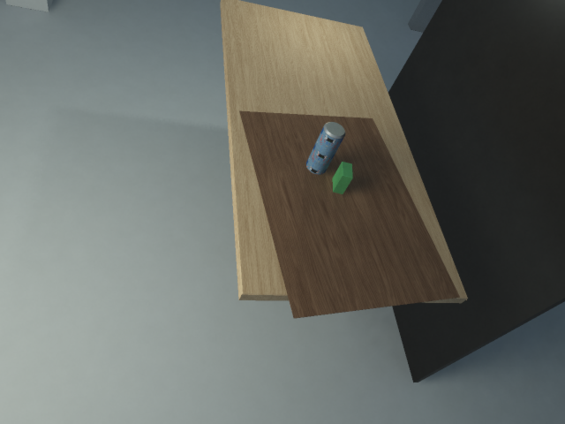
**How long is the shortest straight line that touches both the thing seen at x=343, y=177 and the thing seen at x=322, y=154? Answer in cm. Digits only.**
2

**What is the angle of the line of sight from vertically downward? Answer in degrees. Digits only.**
40

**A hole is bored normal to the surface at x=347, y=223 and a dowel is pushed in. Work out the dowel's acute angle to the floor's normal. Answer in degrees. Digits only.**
0

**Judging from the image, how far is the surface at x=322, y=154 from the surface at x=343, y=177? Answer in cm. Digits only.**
7

